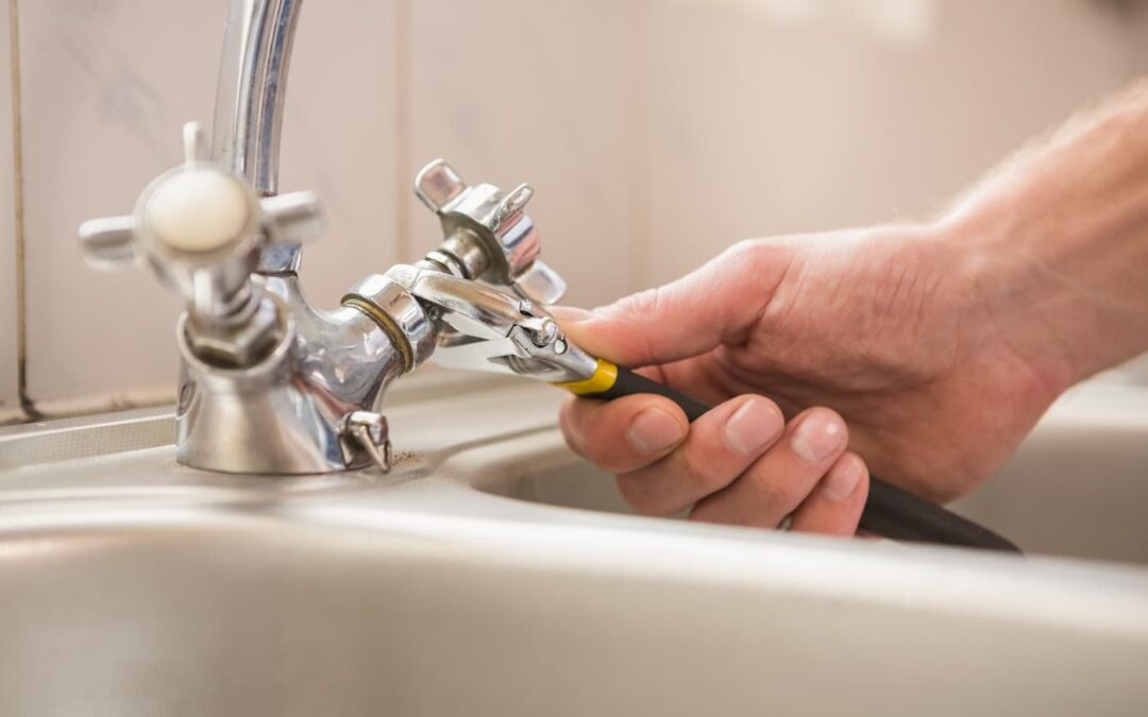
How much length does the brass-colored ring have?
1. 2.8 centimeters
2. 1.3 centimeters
1.

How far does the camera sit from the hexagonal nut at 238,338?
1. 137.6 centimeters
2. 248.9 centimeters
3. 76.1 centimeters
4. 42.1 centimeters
4.

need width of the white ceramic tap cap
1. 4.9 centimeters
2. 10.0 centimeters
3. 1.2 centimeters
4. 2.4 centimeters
4.

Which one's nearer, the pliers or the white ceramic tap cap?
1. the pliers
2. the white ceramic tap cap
2.

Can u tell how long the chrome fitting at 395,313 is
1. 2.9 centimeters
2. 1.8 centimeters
1.

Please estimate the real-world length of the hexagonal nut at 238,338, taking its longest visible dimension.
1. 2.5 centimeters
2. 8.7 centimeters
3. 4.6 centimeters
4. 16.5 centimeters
1.

